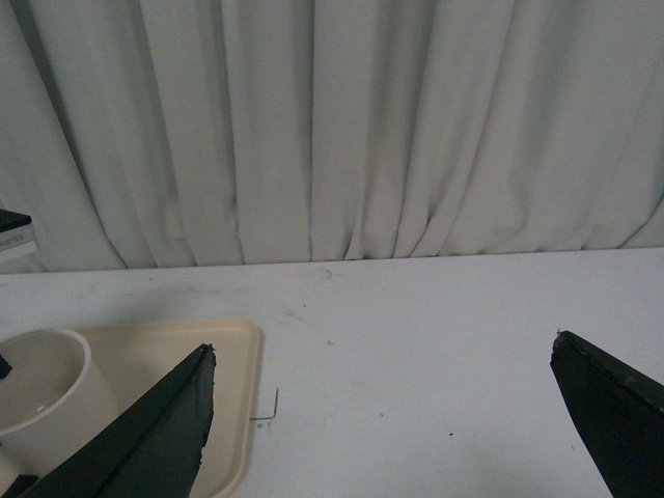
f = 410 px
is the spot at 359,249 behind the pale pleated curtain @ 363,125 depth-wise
yes
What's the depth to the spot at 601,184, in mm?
556 millimetres
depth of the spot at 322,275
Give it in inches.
23.2 inches
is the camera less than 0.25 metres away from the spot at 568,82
no
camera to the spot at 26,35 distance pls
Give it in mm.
434 millimetres
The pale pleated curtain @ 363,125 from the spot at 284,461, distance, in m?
0.360 metres
